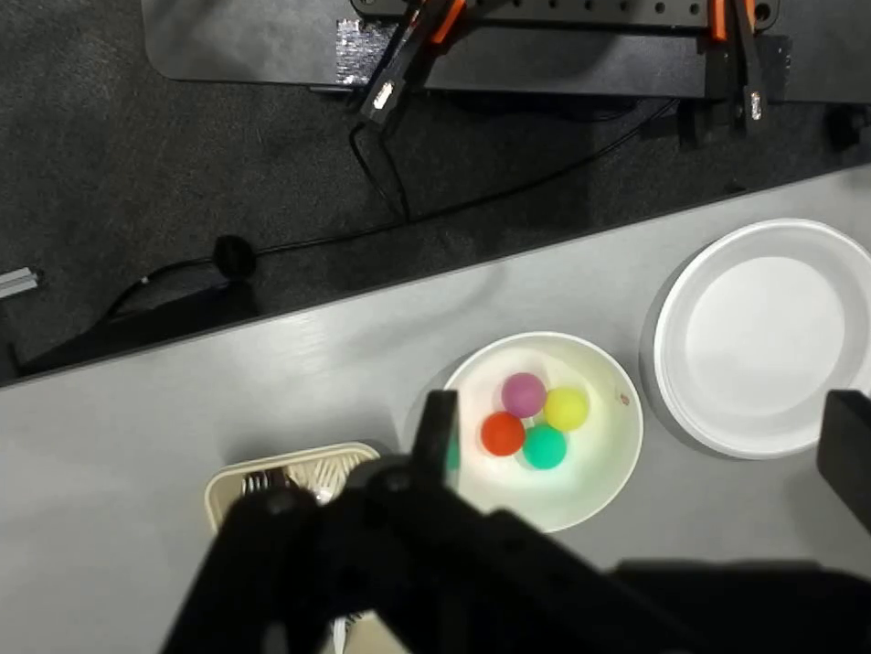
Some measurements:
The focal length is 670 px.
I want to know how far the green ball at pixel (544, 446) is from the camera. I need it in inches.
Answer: 23.7 in
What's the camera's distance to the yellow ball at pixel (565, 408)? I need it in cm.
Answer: 57.9 cm
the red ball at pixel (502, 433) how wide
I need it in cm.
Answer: 4.1 cm
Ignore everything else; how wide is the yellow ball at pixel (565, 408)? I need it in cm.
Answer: 3.9 cm
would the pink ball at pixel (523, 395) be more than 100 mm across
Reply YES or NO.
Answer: NO
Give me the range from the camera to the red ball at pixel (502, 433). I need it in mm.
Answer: 601 mm
